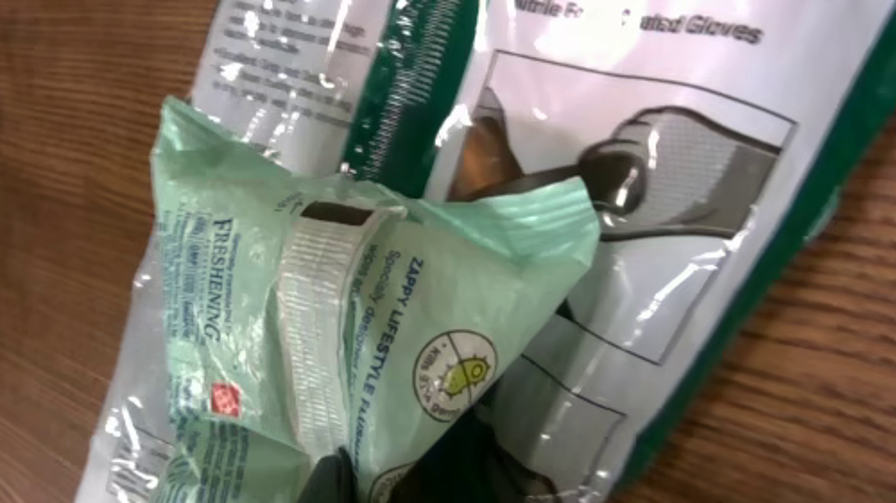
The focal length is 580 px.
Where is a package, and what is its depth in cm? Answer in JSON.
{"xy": [690, 76], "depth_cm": 8.3}
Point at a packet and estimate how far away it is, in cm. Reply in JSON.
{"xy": [361, 299], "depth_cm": 8.1}
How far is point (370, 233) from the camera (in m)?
0.083
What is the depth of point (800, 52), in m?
0.077
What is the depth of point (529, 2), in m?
0.098
